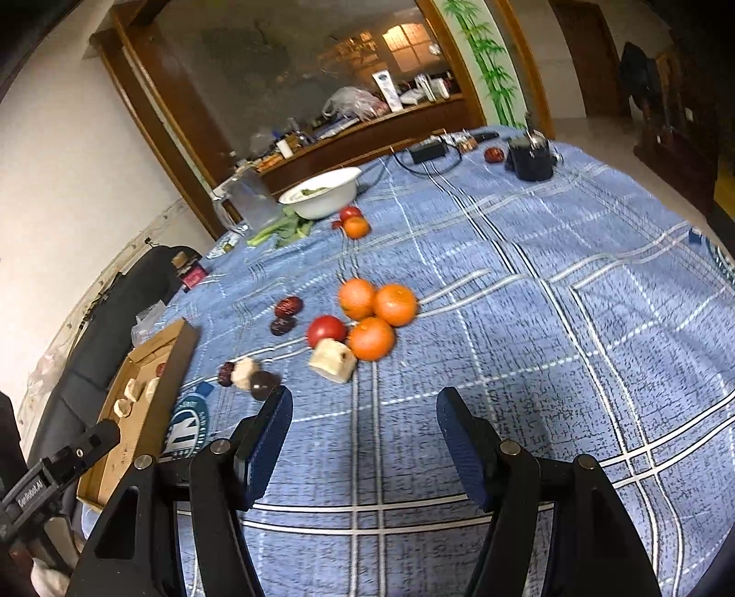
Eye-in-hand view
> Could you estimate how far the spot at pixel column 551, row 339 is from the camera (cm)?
15.5
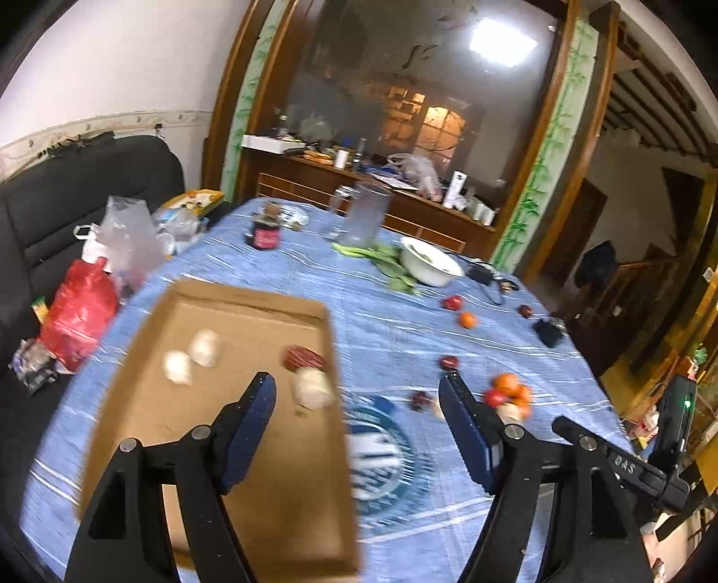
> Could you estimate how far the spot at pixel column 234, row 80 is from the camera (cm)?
95.9
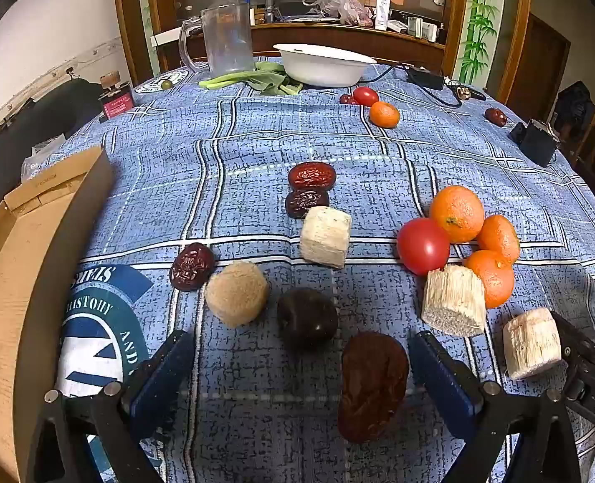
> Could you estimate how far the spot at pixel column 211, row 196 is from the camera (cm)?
17.5
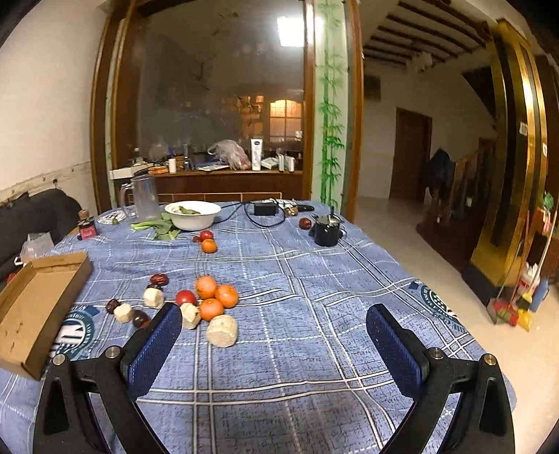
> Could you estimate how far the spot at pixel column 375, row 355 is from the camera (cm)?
21.4
